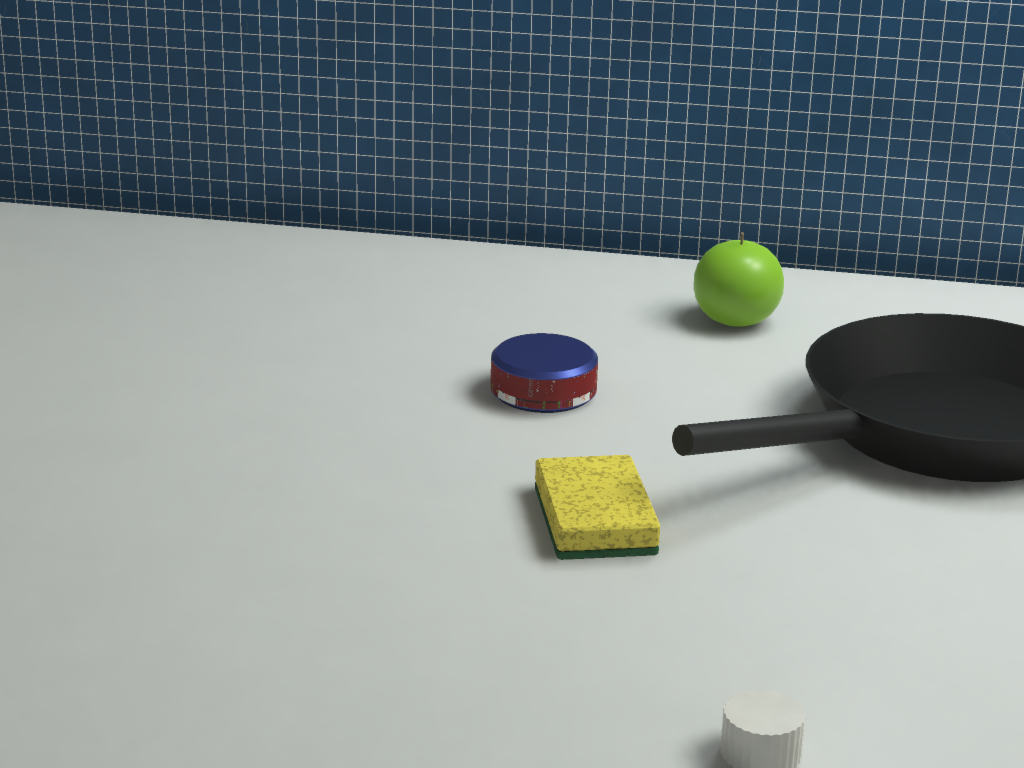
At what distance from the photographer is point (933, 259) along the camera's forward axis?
1.876 metres

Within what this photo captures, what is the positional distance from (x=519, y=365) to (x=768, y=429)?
0.764 ft

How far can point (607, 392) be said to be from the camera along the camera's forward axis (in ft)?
5.263

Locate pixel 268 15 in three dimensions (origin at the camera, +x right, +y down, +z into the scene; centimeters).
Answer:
(-23.0, -34.8, 189.2)

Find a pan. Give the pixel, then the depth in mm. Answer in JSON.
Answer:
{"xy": [907, 390], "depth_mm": 1611}

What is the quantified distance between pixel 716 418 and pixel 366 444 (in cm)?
27.6

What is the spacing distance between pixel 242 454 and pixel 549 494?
0.814 feet

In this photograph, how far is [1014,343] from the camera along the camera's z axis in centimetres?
163.1

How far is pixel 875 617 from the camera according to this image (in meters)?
1.298

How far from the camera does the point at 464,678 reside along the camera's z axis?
1.221m

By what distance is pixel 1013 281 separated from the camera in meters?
1.871

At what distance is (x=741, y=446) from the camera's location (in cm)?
140.4

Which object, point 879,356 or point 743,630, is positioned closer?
point 743,630

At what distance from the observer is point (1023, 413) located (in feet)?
5.172

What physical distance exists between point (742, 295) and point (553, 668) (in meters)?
0.549

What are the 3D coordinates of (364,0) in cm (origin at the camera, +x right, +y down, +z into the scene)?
(-13.8, -35.8, 187.0)

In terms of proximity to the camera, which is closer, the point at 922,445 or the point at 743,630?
the point at 743,630

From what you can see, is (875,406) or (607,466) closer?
(607,466)
